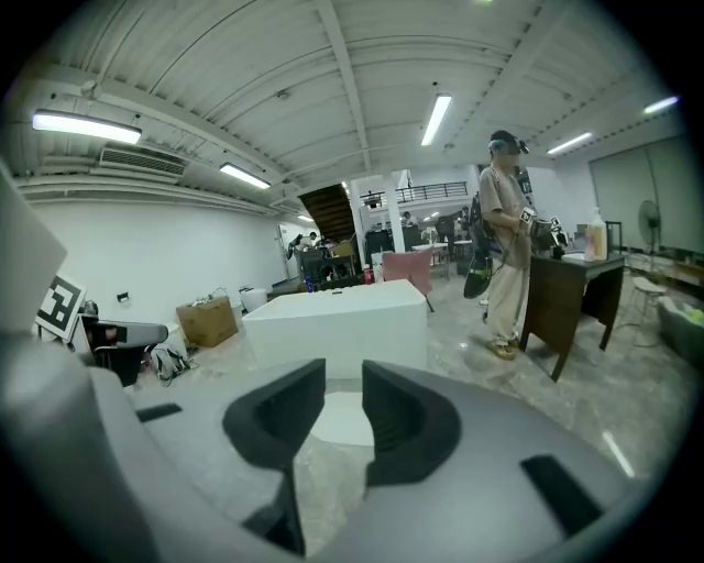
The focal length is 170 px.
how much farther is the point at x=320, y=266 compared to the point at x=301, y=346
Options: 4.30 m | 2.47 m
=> 2.47 m
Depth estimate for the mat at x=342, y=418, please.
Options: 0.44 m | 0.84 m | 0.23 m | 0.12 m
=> 0.84 m
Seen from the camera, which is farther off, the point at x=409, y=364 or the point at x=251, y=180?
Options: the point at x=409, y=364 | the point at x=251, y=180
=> the point at x=251, y=180
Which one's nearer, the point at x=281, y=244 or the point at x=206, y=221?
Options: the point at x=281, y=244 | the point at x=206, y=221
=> the point at x=206, y=221
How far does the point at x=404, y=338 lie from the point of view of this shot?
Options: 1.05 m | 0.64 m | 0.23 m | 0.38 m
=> 1.05 m
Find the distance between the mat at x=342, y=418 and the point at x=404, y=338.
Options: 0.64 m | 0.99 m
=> 0.64 m
